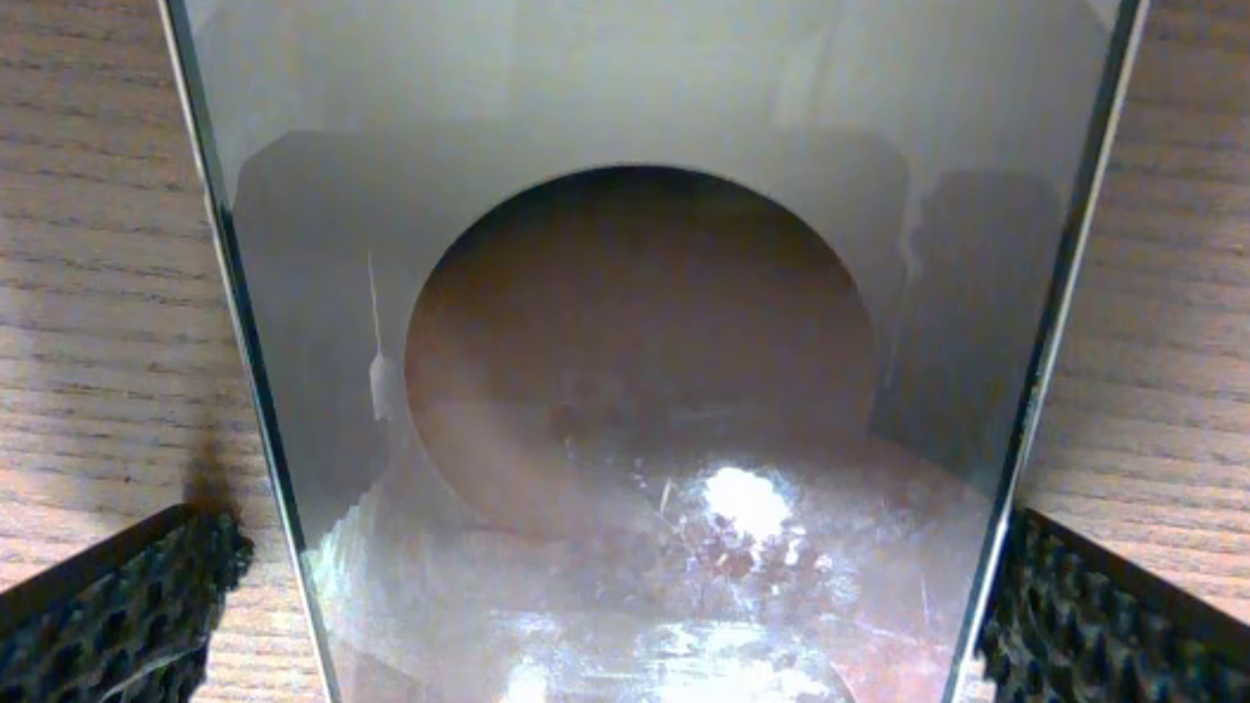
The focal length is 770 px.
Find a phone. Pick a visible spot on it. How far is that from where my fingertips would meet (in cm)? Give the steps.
Where the fingertips would meet: at (595, 551), depth: about 9.5 cm
Phone: at (652, 112), depth: about 6.9 cm
Ahead = object depth - fingertip depth = 6.9 - 9.5 = -2.6 cm
Right of the fingertips: about 0.5 cm
Down from the fingertips: about -4.8 cm
Straight-line distance = sqrt(ahead^2 + right^2 + down^2) = sqrt((-2.6)^2 + 0.5^2 + (-4.8)^2) = 5.5 cm
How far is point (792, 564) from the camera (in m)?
0.09
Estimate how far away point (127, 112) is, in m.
0.07
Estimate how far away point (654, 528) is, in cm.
8.8
